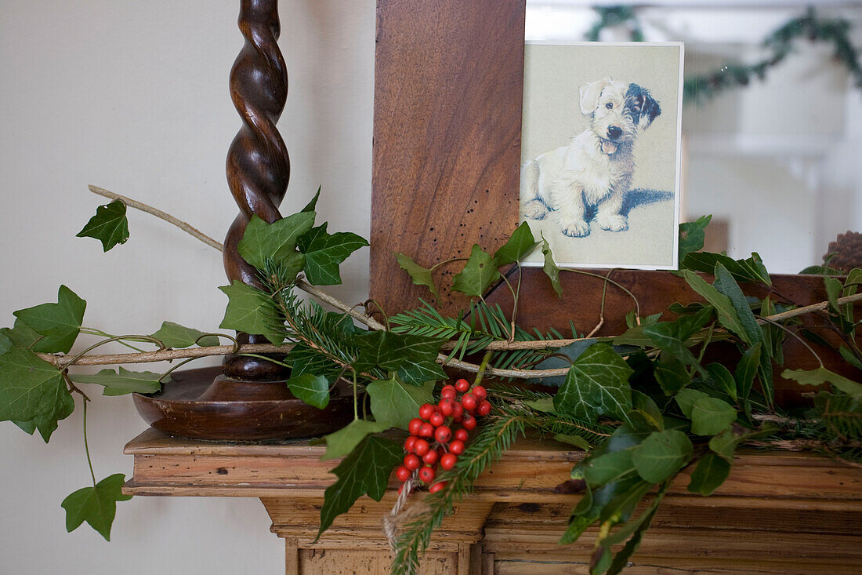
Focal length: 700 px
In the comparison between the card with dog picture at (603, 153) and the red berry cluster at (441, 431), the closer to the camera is the red berry cluster.
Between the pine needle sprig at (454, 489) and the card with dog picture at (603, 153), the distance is 27 cm.
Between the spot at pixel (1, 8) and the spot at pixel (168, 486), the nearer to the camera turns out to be the spot at pixel (168, 486).
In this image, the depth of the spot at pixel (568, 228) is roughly 51 cm.
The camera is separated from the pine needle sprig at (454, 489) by 38 cm.
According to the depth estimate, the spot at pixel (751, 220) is 51 cm from the camera.
